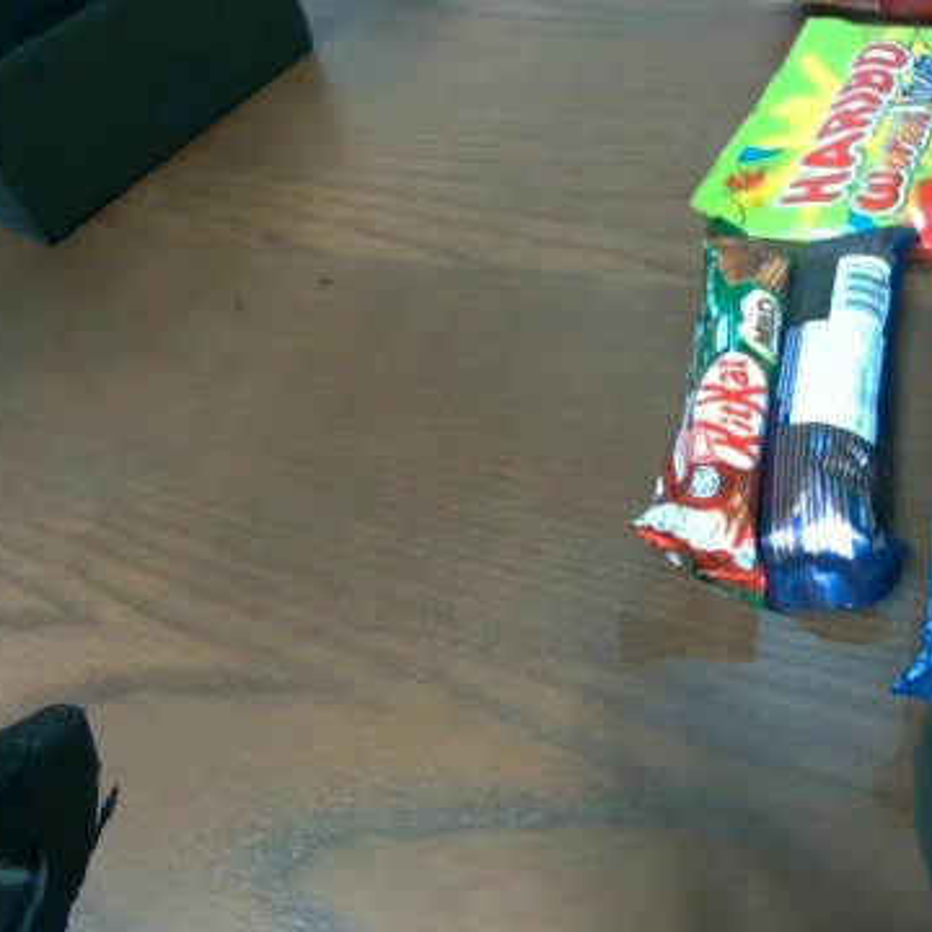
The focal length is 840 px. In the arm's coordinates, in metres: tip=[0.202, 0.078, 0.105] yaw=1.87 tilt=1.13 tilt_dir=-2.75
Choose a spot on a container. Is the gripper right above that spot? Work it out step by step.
Container: pixel (34, 94)
Where the gripper would land: below the image
Offset right in the image ≈ -0.217 m
Offset up in the image ≈ 0.328 m
Image right, in the arm's axes = (cos(yaw), sin(yaw)) = (cos(1.87), sin(1.87)) = (-0.295, 0.956)
Image up, in the arm's axes = (-sin(yaw), cos(yaw)) = (-0.956, -0.295)
Move = offset right × image right + offset up × image up = -0.217 × (-0.295, 0.956) + 0.328 × (-0.956, -0.295) = (-0.250, -0.304) m
Target = tip + move = (0.202, 0.078) + (-0.250, -0.304) = (-0.048, -0.226) m
Distance to move = √((-0.250)² + (-0.304)²) = 0.394 m
Lined up (within 0.02 m)? 0.394 ≥ 0.02, so no
